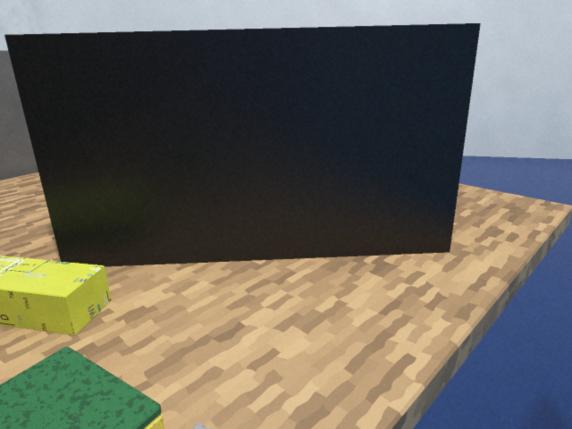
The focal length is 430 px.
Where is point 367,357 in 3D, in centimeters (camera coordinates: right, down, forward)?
(5.8, 10.2, 30.5)

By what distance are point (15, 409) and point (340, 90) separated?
0.329 meters

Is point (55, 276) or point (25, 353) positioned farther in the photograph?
point (55, 276)

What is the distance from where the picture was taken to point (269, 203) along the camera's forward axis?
1.383 feet

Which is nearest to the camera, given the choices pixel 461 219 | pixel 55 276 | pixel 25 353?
pixel 25 353

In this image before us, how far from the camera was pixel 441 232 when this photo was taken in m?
0.442

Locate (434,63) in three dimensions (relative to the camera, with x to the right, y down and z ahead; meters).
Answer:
(0.131, -0.133, 0.379)

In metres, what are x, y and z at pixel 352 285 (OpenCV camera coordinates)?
(0.061, 0.065, 0.395)

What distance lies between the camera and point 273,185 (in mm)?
415

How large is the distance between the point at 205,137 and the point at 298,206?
11.0 centimetres

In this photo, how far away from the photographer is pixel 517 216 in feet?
1.755

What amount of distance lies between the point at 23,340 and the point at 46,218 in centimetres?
27.4

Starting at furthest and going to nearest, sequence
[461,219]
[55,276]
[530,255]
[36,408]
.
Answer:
[461,219]
[530,255]
[55,276]
[36,408]

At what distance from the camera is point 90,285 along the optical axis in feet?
1.151

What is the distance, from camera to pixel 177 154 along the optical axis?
15.71 inches

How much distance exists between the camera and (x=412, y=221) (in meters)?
0.436

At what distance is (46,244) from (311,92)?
1.140 feet

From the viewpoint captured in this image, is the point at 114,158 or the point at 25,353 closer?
the point at 25,353

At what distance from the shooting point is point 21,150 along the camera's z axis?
29.83 inches

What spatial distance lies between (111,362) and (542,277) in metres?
1.734

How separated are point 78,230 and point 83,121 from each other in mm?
109

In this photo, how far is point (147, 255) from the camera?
17.19 inches

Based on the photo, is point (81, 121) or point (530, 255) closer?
point (81, 121)
